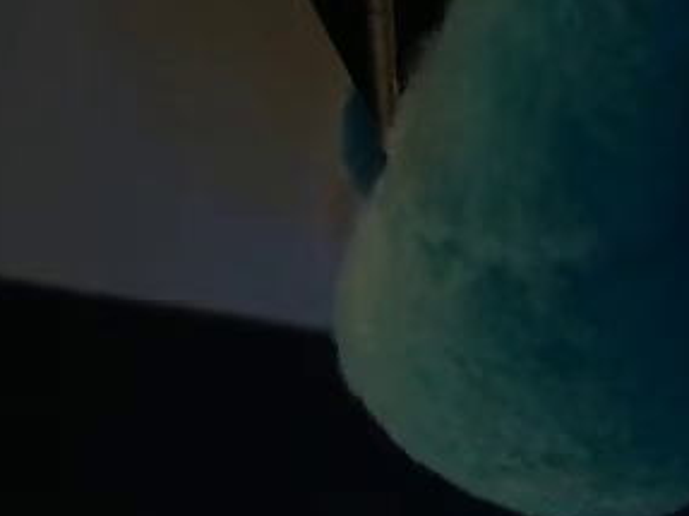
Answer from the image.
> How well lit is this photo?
Very dim and dark
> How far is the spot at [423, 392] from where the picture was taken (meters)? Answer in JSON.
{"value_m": 0.071}
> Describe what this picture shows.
A fuzzy, rounded teal object fills the right side of a dim view, with a plain greyish surface at the upper left and a dark area below it.
